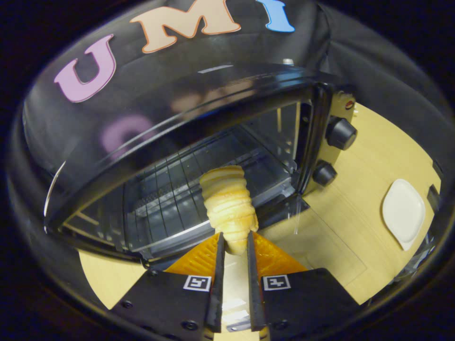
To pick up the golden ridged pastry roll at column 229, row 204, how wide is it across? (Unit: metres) Approx. 0.046 m.
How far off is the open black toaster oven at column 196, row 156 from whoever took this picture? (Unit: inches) Approx. 11.5 in.
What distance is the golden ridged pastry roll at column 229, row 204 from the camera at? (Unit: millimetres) Approx. 146 mm.
